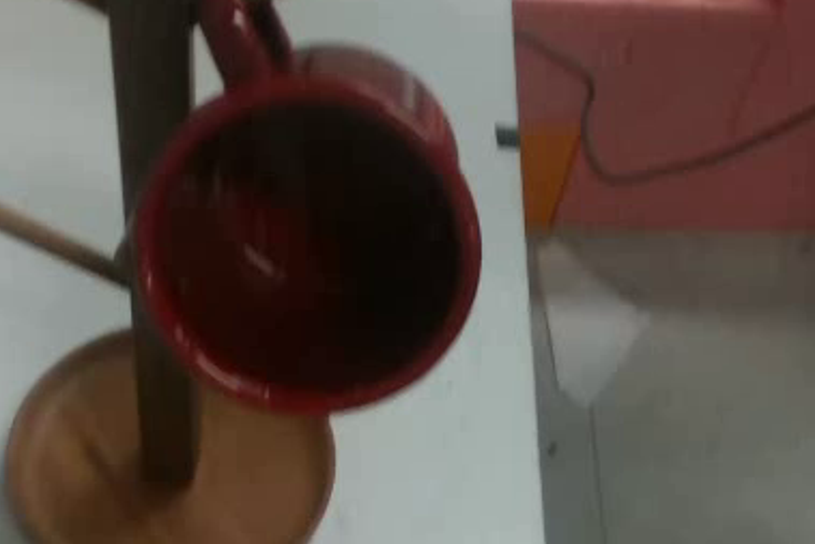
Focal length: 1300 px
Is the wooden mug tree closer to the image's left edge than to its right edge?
yes

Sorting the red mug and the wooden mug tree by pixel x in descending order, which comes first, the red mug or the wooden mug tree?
the red mug

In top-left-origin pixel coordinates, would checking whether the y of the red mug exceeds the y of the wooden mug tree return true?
no

